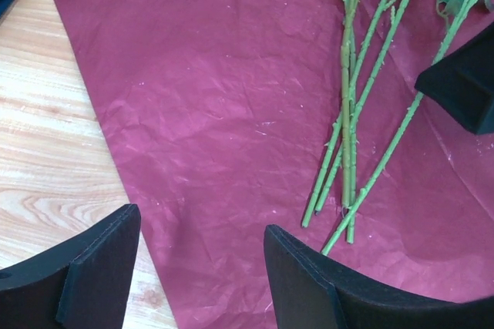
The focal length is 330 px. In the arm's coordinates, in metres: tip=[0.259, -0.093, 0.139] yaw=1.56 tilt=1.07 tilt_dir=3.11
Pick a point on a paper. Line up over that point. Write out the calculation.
Paper: pixel (211, 72)
Spot straight below the gripper: (191, 241)
Error right in the picture ≈ 0.014 m
Error up in the picture ≈ 0.148 m
Picture right, in the arm's axes = (cos(yaw), sin(yaw)) = (cos(1.56), sin(1.56)) = (0.011, 1.000)
Picture up, in the arm's axes = (-sin(yaw), cos(yaw)) = (-1.000, 0.011)
Move = error right × picture right + error up × picture up = 0.014 × (0.011, 1.000) + 0.148 × (-1.000, 0.011) = (-0.148, 0.016) m
Goal = tip + move = (0.259, -0.093) + (-0.148, 0.016) = (0.111, -0.077) m
Length of the move = √((-0.148)² + 0.016²) = 0.149 m
Lined up before the move (within 0.02 m)? 0.149 ≥ 0.02, so no
